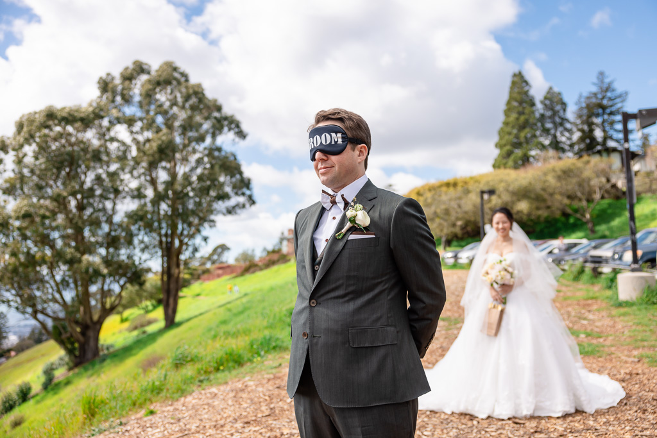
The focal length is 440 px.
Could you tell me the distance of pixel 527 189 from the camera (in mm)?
36406

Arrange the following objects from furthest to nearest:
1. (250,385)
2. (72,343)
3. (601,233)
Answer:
1. (601,233)
2. (72,343)
3. (250,385)

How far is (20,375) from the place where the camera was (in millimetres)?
30234

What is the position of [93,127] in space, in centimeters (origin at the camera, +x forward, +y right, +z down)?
(2242, -1192, -462)

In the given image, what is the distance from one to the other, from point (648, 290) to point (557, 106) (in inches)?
2015

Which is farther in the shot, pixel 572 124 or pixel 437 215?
pixel 572 124

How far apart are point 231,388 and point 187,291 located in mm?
49139

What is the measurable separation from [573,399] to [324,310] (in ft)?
12.4

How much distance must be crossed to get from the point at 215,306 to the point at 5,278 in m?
15.0

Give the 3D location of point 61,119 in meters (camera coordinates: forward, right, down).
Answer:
(20.58, -12.40, -4.63)

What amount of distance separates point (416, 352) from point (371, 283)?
426 mm

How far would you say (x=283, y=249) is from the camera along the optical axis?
52.7 meters

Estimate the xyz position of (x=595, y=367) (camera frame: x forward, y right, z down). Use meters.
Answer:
(6.28, 3.78, 2.11)

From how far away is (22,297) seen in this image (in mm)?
19922

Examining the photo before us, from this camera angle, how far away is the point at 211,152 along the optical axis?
2347 cm

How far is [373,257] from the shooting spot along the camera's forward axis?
2088mm

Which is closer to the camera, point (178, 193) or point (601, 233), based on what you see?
point (178, 193)

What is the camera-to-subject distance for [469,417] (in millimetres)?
4566

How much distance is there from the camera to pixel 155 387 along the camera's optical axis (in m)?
6.48

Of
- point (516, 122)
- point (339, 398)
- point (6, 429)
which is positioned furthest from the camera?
point (516, 122)

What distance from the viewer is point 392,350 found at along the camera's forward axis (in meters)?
2.05

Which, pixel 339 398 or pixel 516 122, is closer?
pixel 339 398

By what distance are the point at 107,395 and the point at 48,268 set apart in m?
17.4
